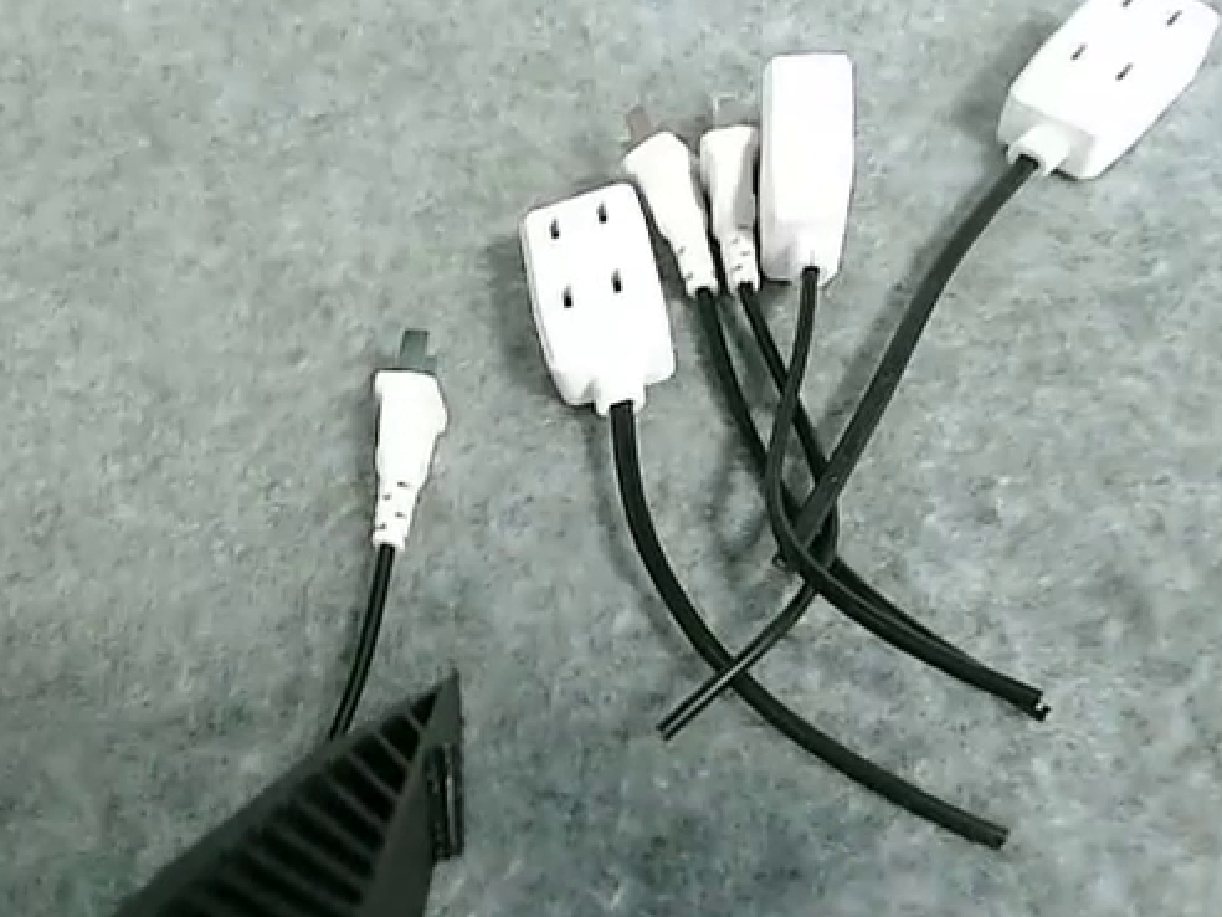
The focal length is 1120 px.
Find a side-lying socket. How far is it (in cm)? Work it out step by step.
Location: (808, 132)
Edges: (807, 53), (807, 267)
Apparent size = 267 - 53 = 214 px
Actual size ~ 5.1 cm
Depth = focal length * actual size / apparent size = 1120 * 5.1 / 214 = 26.7 cm
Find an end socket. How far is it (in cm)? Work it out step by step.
Location: (1108, 38)
Edges: (1056, 30), (1154, 125)
Apparent size = sqrt((1154 - 1056)**2 + (125 - 30)**2) = 136 px
Actual size ~ 3.3 cm
Depth = focal length * actual size / apparent size = 1120 * 3.3 / 136 = 27.2 cm
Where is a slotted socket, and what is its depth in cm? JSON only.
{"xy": [594, 296], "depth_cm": 25.5}
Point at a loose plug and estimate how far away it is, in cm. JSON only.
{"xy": [403, 423], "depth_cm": 25.0}
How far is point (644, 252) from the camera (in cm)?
25.6
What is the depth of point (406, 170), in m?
0.31
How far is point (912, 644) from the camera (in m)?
0.22
